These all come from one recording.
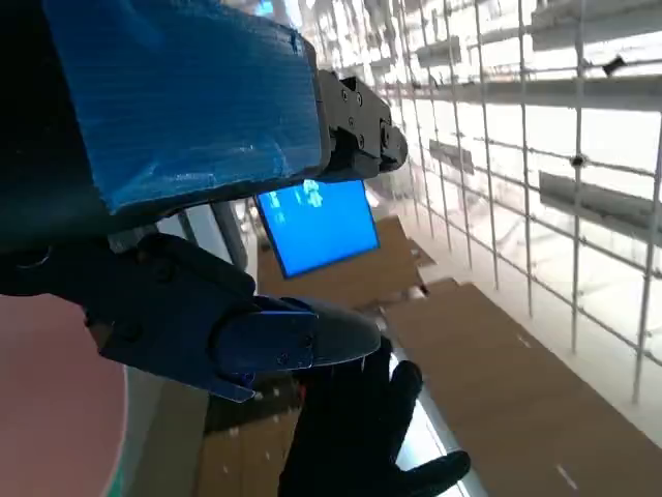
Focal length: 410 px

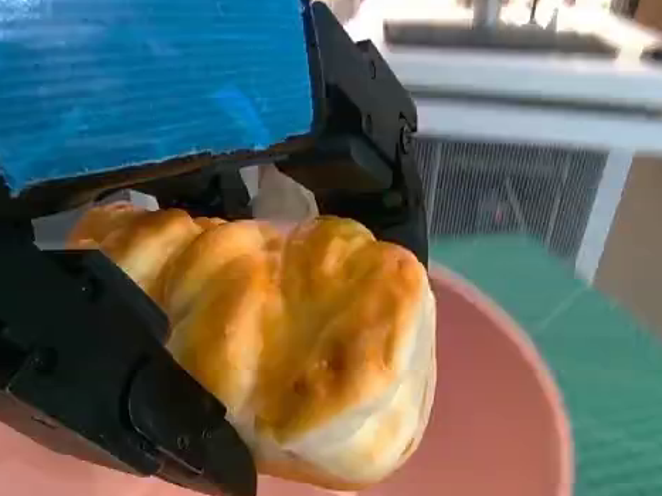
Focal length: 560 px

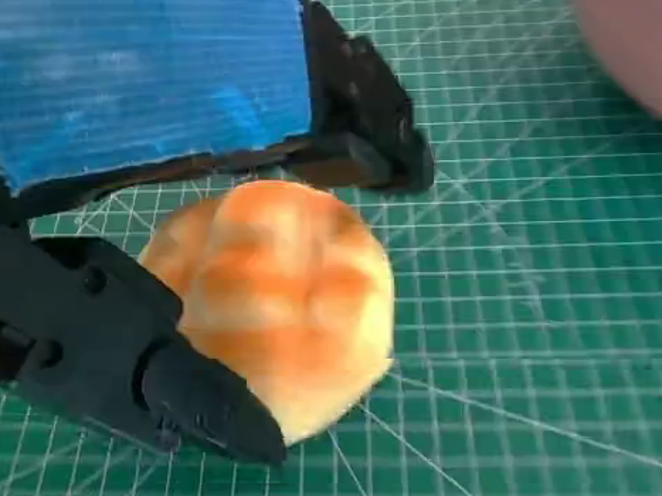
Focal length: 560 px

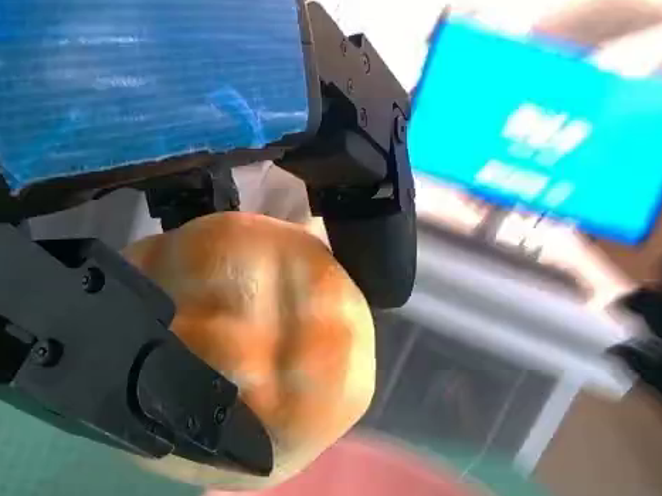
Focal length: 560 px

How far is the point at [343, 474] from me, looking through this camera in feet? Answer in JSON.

{"answer_ft": 1.1}

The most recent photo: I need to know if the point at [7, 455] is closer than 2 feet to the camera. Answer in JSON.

{"answer": true}

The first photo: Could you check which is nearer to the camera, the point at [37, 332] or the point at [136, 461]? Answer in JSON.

{"answer": "point at [37, 332]"}

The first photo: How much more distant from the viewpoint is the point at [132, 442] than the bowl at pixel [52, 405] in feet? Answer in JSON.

{"answer_ft": 5.0}

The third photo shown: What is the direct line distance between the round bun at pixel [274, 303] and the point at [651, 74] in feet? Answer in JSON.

{"answer_ft": 0.4}

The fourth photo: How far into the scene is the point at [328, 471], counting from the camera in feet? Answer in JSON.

{"answer_ft": 1.1}

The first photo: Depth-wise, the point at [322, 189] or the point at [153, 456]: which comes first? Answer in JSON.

{"answer": "point at [322, 189]"}

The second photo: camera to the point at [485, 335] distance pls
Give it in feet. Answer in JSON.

{"answer_ft": 0.7}

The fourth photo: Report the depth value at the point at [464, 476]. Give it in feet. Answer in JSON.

{"answer_ft": 1.7}

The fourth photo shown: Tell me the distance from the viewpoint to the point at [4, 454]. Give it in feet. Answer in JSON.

{"answer_ft": 1.1}

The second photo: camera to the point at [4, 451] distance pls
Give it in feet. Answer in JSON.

{"answer_ft": 0.5}

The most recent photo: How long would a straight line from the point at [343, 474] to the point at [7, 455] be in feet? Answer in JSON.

{"answer_ft": 0.7}

